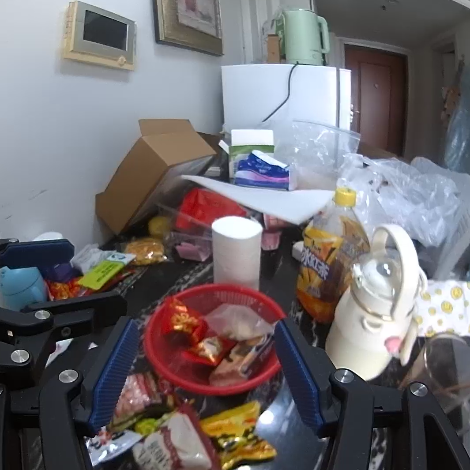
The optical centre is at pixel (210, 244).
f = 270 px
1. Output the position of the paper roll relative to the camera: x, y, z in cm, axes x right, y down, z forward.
(3.9, -1.9, 37.1)
